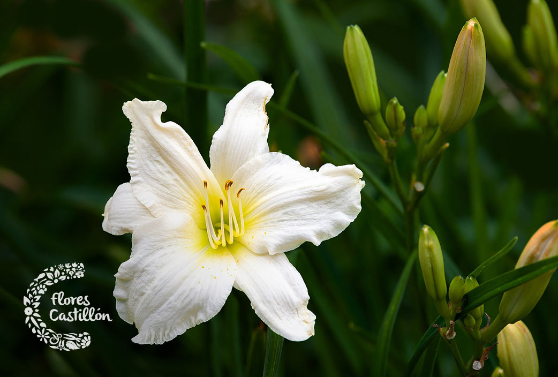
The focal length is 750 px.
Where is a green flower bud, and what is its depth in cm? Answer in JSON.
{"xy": [464, 78], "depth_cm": 36.4}
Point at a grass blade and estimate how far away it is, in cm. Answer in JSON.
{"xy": [308, 127], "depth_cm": 40.7}
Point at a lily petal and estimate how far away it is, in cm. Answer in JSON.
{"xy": [294, 202], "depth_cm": 34.7}
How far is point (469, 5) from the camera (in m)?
0.504
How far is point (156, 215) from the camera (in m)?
0.348
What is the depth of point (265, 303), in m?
0.331
